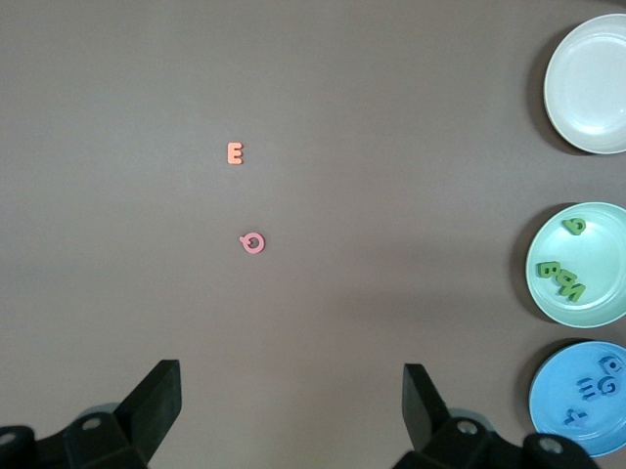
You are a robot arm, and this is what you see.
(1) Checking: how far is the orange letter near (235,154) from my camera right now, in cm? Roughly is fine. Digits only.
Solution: 58
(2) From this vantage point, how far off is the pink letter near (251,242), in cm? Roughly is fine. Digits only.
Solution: 59
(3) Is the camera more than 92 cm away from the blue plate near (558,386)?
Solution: no
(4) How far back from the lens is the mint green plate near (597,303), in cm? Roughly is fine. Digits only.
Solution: 60
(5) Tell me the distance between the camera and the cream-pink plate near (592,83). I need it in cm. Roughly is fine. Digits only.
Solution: 57
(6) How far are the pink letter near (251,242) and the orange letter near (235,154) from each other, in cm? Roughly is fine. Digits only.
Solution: 14
